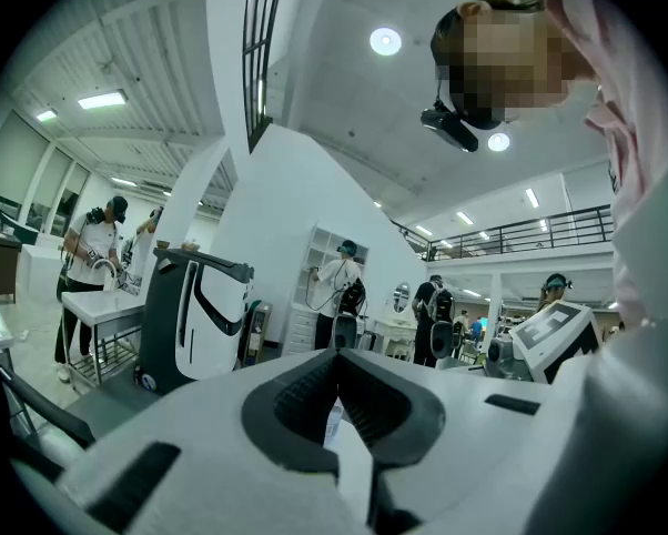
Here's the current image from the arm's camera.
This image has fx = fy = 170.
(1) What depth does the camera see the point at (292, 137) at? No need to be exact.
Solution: approx. 250 cm
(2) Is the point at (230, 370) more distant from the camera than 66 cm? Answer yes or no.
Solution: yes
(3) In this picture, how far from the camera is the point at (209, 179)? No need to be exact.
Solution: approx. 140 cm
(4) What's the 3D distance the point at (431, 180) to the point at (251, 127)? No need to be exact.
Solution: approx. 617 cm
